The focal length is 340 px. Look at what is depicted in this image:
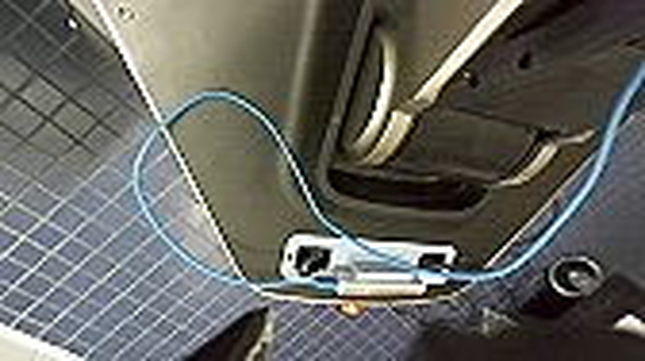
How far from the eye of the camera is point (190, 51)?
30.3 centimetres

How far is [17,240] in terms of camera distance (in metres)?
0.672

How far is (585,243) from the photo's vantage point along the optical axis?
1.110 m

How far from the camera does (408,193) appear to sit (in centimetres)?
40.2

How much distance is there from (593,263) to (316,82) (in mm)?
1159

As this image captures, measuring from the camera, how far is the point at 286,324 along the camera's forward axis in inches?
37.97

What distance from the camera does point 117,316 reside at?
80.4 centimetres

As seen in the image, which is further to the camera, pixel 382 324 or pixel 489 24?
pixel 382 324

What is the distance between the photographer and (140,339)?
84.9 centimetres

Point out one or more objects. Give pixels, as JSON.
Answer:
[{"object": "blue cable", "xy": [136, 178]}]

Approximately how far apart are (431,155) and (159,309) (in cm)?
79.0

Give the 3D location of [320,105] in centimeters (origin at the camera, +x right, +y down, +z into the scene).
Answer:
(0.3, -8.2, 33.6)

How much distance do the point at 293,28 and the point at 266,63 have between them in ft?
0.135

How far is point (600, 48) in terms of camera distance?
154mm

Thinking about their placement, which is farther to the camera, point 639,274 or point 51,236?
point 639,274

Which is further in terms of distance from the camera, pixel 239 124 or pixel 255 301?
pixel 255 301

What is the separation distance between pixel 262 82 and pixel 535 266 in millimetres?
1132

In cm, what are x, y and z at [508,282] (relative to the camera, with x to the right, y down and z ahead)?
(61.0, 29.6, 109.4)
